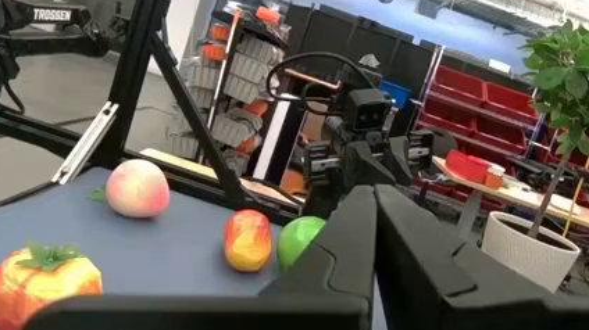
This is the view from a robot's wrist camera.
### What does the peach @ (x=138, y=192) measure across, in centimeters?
7.4 cm

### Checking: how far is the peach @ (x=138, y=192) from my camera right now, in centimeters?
55.2 cm

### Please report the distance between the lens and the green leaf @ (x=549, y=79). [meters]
0.602 m

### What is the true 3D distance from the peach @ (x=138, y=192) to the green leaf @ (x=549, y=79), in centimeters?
55.5 cm

